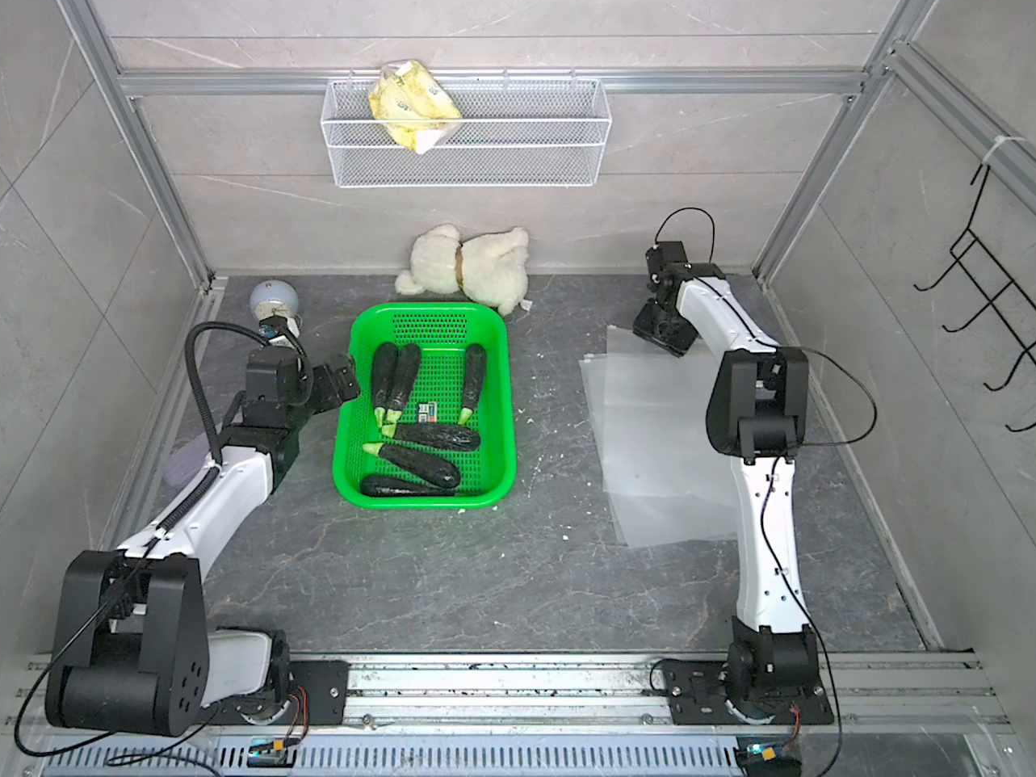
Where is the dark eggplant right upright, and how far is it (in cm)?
(476, 355), 103.8 cm
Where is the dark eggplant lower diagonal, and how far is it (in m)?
(411, 464), 0.917 m
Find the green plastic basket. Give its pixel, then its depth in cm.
(446, 335), 109.0 cm
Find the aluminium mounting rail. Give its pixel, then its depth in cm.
(882, 704), 75.9 cm
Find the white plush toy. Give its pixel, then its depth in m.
(489, 270), 1.115 m
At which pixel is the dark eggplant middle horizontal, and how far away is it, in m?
(452, 436), 0.938 m
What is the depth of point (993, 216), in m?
0.755
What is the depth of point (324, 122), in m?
0.865
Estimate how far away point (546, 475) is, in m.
0.951
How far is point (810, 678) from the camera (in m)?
0.654
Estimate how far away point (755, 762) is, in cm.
71.8
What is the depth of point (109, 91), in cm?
92.4
